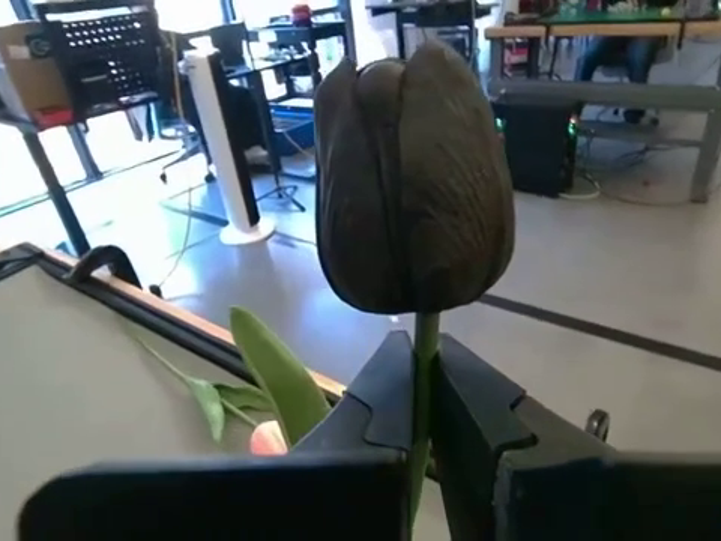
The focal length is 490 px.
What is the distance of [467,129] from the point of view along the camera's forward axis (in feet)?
0.282

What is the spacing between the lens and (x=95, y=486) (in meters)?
0.035

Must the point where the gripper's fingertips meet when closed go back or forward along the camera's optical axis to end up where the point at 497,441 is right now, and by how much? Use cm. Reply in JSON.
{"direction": "back", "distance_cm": 4.7}

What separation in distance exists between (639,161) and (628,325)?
144.9cm

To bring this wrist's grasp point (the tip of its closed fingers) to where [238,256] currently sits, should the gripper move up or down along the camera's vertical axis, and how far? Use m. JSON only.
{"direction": "up", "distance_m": 0.084}

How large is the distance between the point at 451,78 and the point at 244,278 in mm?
2085

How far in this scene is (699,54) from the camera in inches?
96.70

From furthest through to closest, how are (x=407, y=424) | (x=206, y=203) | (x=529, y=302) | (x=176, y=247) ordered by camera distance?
(x=206, y=203) > (x=176, y=247) > (x=529, y=302) > (x=407, y=424)

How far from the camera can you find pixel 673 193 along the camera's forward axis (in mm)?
2313

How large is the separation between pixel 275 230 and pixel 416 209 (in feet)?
7.842

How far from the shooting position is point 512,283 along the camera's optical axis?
1.871m

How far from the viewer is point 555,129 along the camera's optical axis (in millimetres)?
2501

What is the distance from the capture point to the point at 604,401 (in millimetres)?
1369

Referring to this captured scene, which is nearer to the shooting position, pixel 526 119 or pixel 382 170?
pixel 382 170

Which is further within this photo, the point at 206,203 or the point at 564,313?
the point at 206,203

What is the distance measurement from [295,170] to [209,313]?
1.337m

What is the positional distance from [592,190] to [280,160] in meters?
1.861

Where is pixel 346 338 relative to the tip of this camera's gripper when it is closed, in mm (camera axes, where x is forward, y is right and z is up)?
(1607, -64, -221)

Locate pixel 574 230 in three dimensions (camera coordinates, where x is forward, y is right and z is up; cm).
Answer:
(213.7, 95.9, 17.8)

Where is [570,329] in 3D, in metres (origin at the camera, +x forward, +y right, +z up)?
(1.629, 0.716, -0.203)

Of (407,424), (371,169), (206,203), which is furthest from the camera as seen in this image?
(206,203)

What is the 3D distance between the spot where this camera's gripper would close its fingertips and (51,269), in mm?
614

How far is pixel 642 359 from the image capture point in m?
1.477

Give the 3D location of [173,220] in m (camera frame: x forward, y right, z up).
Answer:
(2.634, -0.990, 0.267)

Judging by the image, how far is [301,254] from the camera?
87.33 inches

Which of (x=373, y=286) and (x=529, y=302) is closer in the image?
(x=373, y=286)

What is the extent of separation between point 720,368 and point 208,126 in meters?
2.220
